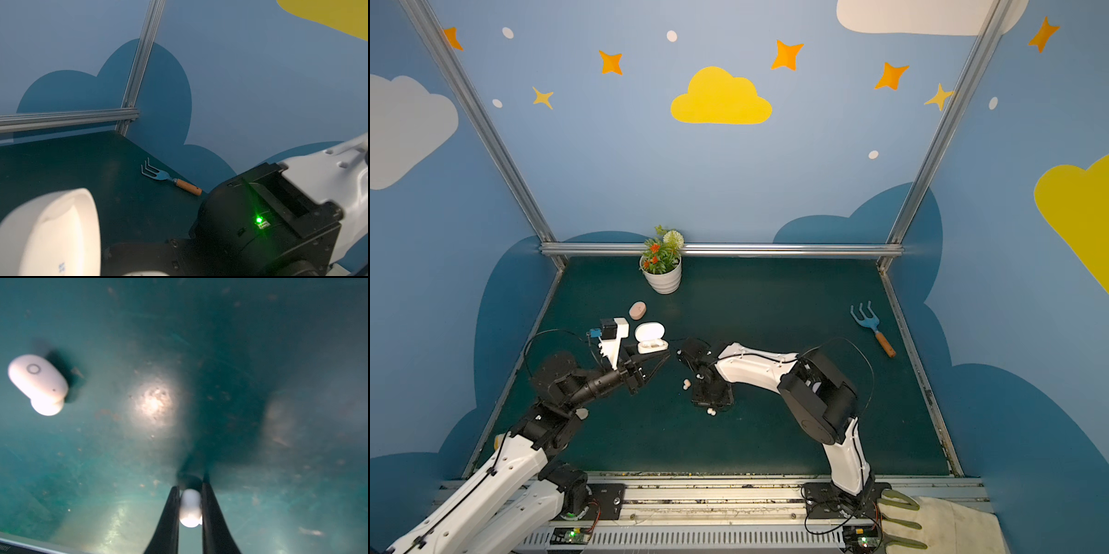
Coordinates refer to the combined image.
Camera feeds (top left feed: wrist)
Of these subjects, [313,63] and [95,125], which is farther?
[95,125]

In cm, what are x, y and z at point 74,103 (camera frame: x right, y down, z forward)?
(-33.1, -9.3, 70.3)

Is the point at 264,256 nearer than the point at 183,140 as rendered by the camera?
Yes

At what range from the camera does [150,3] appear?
2.671 feet

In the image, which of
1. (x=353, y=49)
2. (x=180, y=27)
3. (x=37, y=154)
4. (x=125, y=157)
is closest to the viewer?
(x=37, y=154)

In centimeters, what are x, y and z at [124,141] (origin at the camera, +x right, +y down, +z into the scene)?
(-21.8, 1.9, 84.6)

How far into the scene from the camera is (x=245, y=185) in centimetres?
18.2

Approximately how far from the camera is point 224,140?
2.623 feet

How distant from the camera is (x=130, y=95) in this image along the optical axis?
89.7 centimetres

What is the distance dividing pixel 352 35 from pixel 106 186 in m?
0.663

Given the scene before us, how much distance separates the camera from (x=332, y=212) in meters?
0.150

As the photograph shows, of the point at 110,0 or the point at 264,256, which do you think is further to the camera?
the point at 110,0

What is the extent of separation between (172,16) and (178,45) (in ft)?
0.271

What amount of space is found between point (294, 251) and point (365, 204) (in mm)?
53

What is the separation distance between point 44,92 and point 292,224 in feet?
2.110

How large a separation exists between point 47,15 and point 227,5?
1.560 feet

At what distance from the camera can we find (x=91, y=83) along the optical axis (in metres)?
0.733

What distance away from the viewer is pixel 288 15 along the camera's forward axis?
0.696 m

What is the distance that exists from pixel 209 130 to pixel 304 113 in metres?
0.260

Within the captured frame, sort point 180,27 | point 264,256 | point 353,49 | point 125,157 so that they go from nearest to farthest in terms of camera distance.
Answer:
point 264,256 < point 353,49 < point 125,157 < point 180,27

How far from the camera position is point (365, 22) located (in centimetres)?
64.1

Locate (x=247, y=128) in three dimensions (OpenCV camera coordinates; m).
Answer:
(0.181, -0.017, 0.767)

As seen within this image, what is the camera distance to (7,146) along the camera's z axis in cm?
55.0
